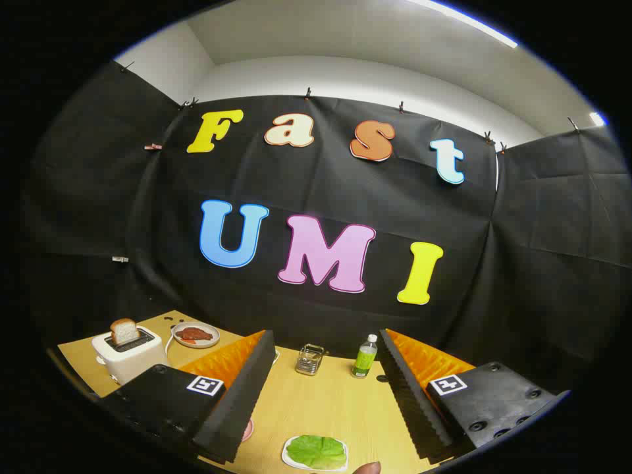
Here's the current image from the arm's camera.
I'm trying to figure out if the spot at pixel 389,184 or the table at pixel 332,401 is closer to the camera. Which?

the table at pixel 332,401

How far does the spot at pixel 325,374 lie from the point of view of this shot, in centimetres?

60.4 cm

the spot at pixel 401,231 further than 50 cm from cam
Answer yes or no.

yes

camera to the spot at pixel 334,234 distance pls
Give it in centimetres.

84.2 cm

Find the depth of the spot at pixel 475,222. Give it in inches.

31.9 in

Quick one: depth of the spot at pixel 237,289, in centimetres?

85.9 cm

